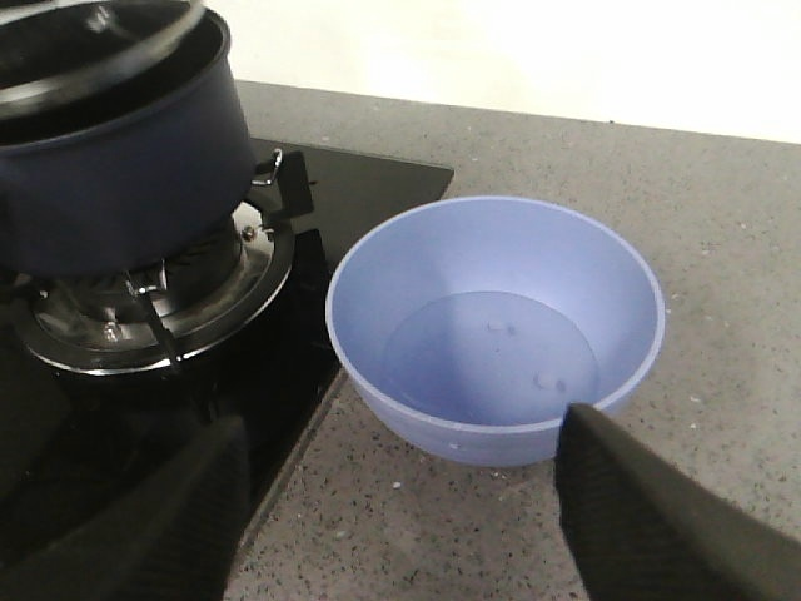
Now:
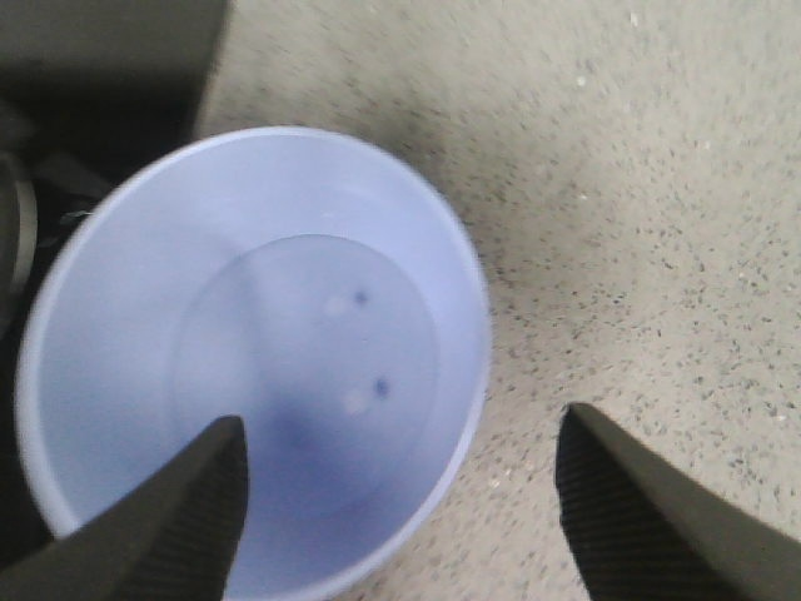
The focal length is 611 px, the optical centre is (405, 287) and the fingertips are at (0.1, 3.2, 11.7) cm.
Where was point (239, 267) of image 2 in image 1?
[446, 301]
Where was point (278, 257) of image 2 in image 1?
[475, 300]
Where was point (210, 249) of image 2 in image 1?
[432, 283]
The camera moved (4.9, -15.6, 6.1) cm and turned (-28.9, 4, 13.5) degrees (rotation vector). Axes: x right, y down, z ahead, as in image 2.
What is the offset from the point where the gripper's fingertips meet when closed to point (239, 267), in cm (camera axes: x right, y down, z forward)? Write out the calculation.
Same point in image 1: (446, 301)
Lens distortion: small
Corrected for the turn = (446, 301) rotated by (28.9, -4, -13.5) degrees = (368, -35)
Shift in y = -35 - 267 = -302 px
Pixels from centre = -35 - 287 = -322 px
Depth = (focal length × move down - pixels from centre × move ahead) / shift = (611 × (-15.6) - (-322) × 6.1) / (-302) = (-9531.6 - (-1964.2)) / (-302) = -7567.4 / (-302) = 25.1 cm
Right of the camera = (x - centre x) × depth / focal length = (239 - 405) × 25.1 / 611 = -6.8 cm
Down from the camera = (y - centre y) × depth / focal length = (267 - 287) × 25.1 / 611 = -0.8 cm
Offset = (right, down, depth) - fingertips = (-6.8, -0.8, 25.1) - (0.1, 3.2, 11.7) = (-6.9, -4.0, 13.4) cm
Is that point where the fingertips would close? no
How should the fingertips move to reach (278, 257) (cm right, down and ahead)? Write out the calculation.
Same point in image 1: (475, 300)
Lens distortion: small
Corrected for the turn = (475, 300) rotated by (28.9, -4, -13.5) degrees = (399, -44)
Shift in y = -44 - 257 = -301 px
Pixels from centre = -44 - 287 = -331 px
Depth = (focal length × move down - pixels from centre × move ahead) / shift = (611 × (-15.6) - (-331) × 6.1) / (-301) = (-9531.6 - (-2019.1)) / (-301) = -7512.5 / (-301) = 25.0 cm
Right of the camera = (x - centre x) × depth / focal length = (278 - 405) × 25.0 / 611 = -5.2 cm
Down from the camera = (y - centre y) × depth / focal length = (257 - 287) × 25.0 / 611 = -1.2 cm
Offset = (right, down, depth) - fingertips = (-5.2, -1.2, 25.0) - (0.1, 3.2, 11.7) = (-5.3, -4.4, 13.3) cm
Is that point where the fingertips would close? no
